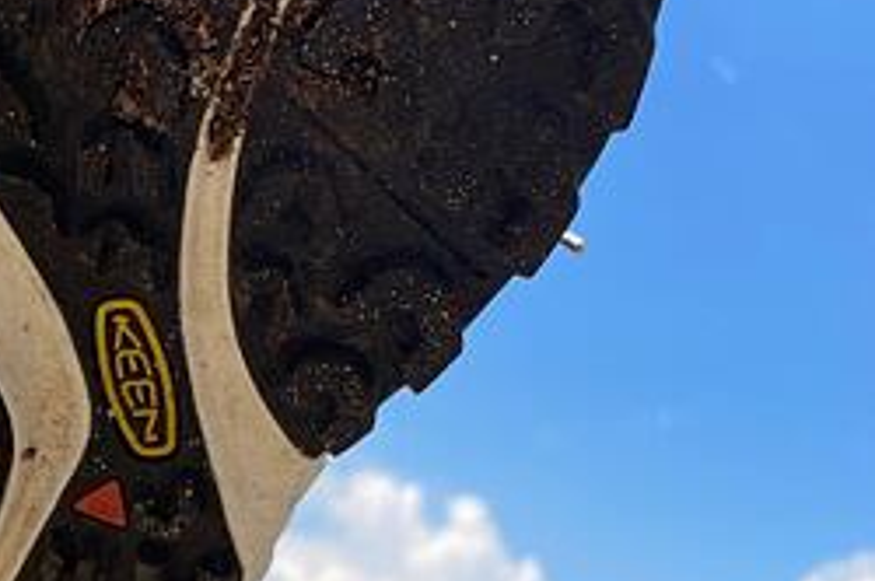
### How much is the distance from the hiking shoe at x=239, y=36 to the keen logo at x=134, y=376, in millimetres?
60

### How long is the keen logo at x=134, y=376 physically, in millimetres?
27

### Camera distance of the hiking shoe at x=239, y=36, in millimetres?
523

